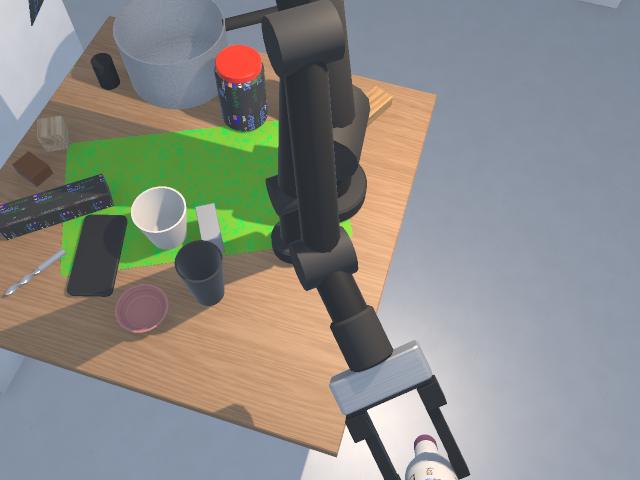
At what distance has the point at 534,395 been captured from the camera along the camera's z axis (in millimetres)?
1463

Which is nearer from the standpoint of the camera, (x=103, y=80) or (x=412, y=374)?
(x=412, y=374)

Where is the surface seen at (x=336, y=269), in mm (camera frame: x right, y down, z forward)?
(18, 32, 632)

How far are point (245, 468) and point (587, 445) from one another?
81.9cm

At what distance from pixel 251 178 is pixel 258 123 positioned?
0.11 m

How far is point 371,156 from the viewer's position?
3.495ft

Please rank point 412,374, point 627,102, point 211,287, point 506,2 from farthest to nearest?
point 506,2, point 627,102, point 211,287, point 412,374

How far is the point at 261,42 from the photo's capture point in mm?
2041

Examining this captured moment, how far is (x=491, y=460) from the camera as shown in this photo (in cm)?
138.6

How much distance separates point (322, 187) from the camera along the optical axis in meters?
0.59

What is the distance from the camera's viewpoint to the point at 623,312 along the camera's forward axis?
5.177ft

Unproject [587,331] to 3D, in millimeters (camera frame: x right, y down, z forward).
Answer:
(708, 242, 1549)

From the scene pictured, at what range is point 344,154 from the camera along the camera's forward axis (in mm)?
832

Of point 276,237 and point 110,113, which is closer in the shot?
point 276,237

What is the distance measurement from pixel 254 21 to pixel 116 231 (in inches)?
17.77

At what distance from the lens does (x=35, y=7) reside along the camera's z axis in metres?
0.77

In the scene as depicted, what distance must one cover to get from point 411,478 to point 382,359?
13.6 centimetres
